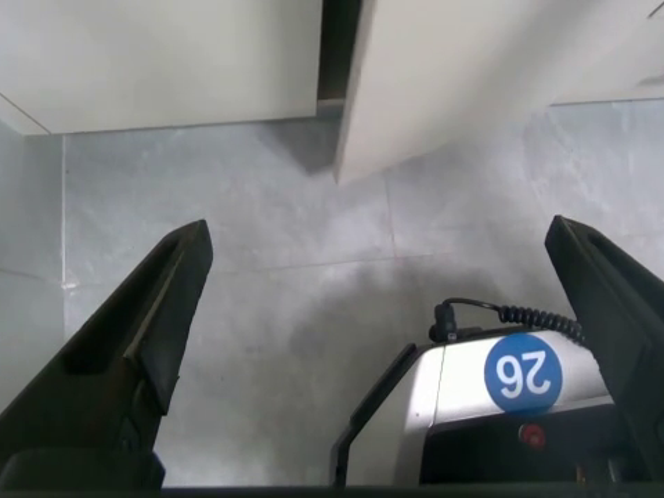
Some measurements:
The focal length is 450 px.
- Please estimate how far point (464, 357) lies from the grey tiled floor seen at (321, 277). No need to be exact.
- Somewhere around 321 mm.
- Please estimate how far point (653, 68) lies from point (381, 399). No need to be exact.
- Somewhere around 649 mm.
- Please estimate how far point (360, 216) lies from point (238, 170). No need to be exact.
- Somewhere around 232 mm.
